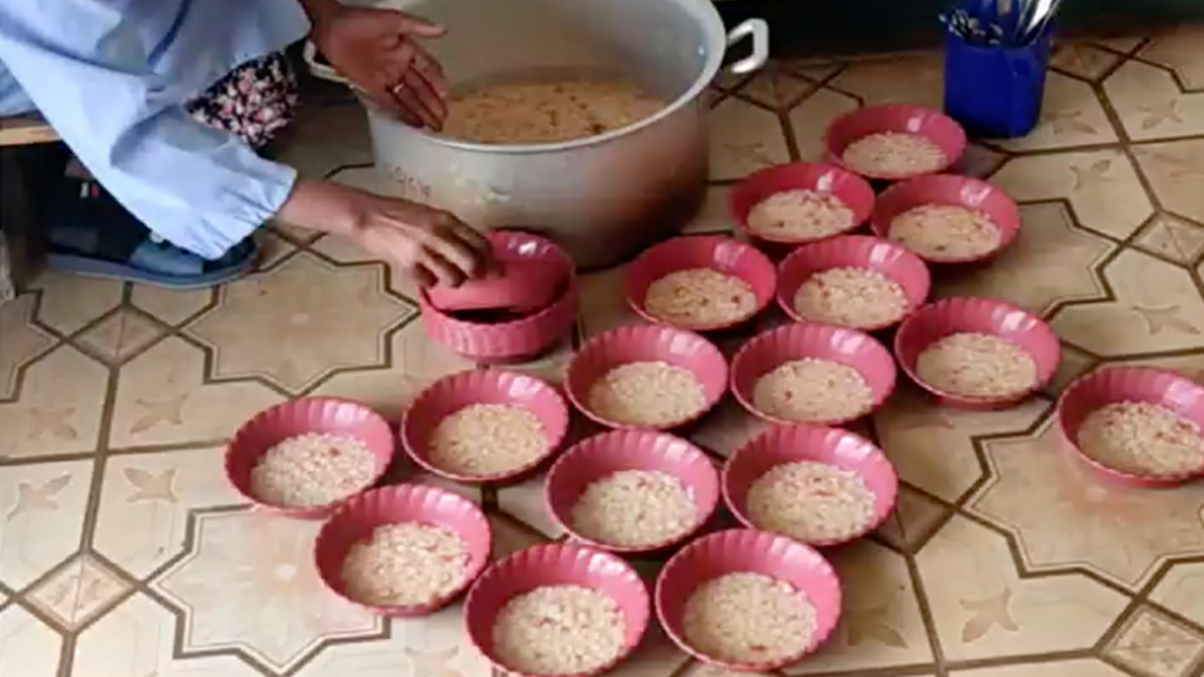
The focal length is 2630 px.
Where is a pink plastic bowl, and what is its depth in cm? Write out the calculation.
Pixel: (810, 451)
Edges: (726, 463), (894, 472)
Apparent size = sqrt((894 - 726)^2 + (472 - 463)^2) = 168 px
Real size ≈ 15.0 cm
Depth = focal length * real size / apparent size = 2630 * 15.0 / 168 = 234.8 cm
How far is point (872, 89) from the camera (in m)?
2.857
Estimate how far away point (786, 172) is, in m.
2.667
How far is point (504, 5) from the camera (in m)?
2.714
